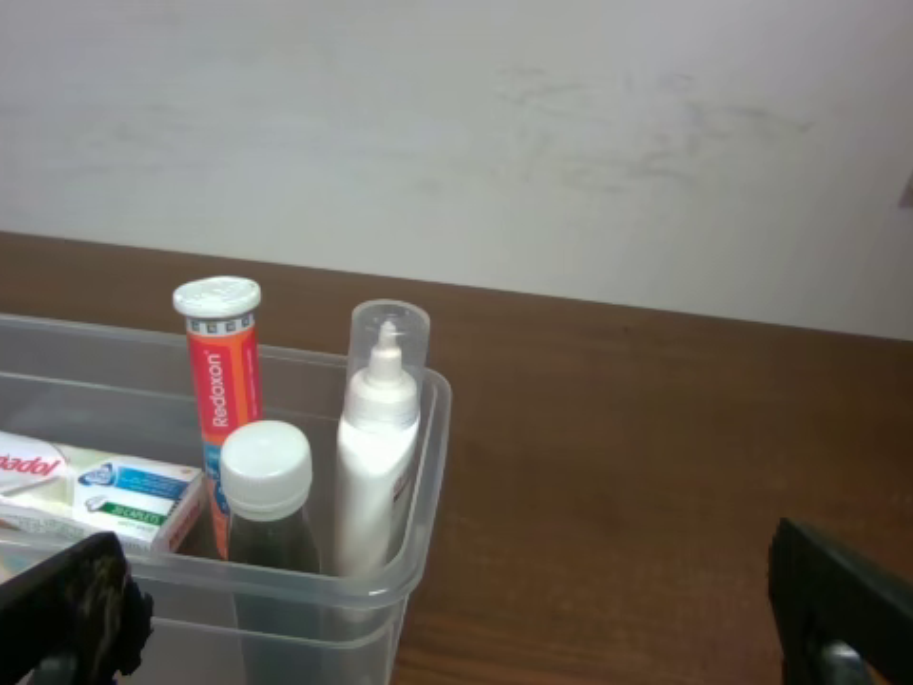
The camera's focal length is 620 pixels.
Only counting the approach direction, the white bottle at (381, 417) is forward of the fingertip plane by 133 millimetres.
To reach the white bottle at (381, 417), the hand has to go left.
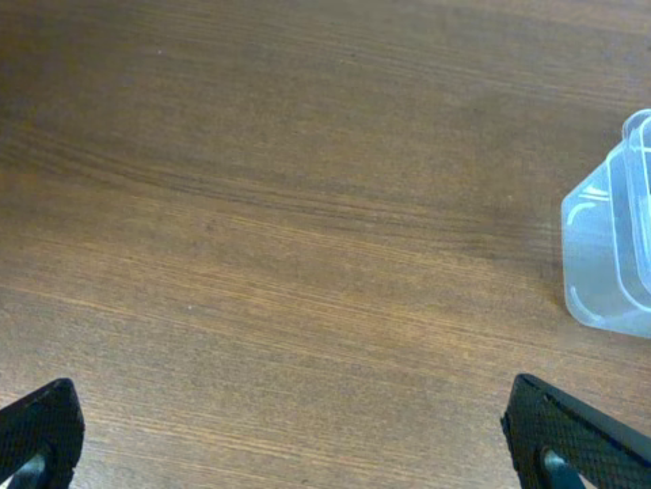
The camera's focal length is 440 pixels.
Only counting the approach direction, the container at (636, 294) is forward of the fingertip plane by 151 millimetres.
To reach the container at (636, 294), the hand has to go right.
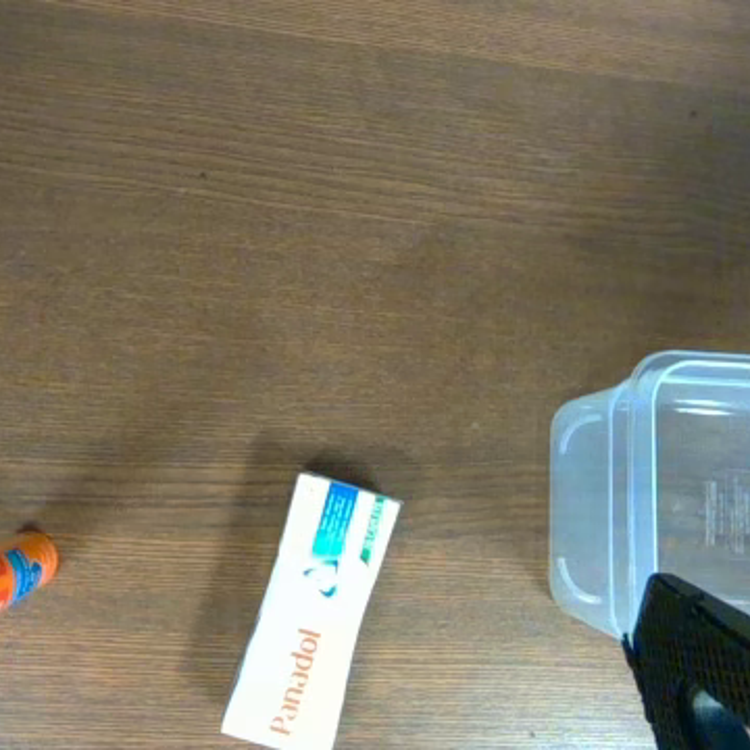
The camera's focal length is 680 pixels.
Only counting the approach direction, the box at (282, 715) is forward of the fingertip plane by 131 millimetres.
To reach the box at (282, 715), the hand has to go left.
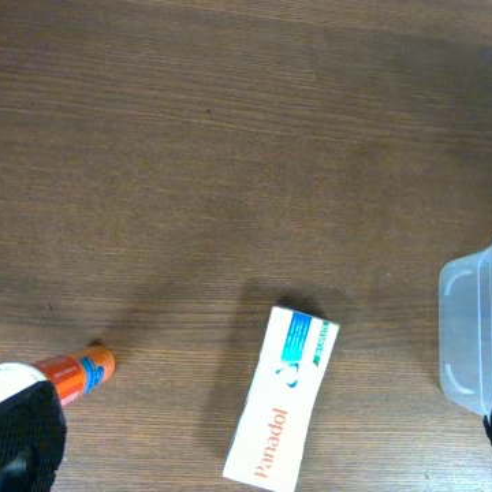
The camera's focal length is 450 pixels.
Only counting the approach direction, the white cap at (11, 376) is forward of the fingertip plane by 76 millimetres.
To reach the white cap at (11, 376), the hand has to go left.
